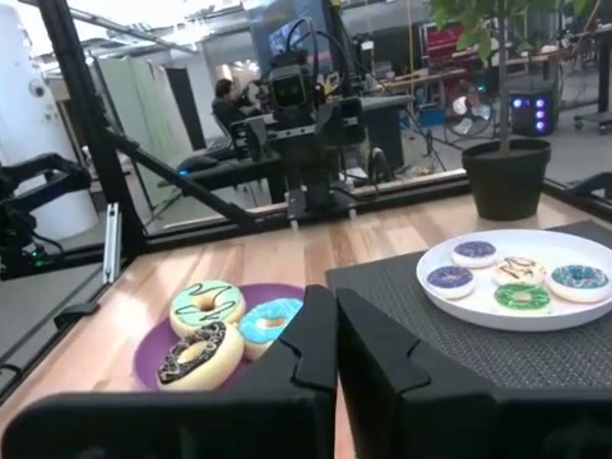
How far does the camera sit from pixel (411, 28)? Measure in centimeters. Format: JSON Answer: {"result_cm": 344}
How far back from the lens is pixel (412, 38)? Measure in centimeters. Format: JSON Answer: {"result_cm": 346}
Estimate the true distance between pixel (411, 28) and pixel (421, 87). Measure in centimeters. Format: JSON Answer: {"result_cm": 48}
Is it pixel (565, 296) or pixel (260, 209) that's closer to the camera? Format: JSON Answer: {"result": "pixel (565, 296)"}
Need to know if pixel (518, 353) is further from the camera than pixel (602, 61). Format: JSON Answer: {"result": false}
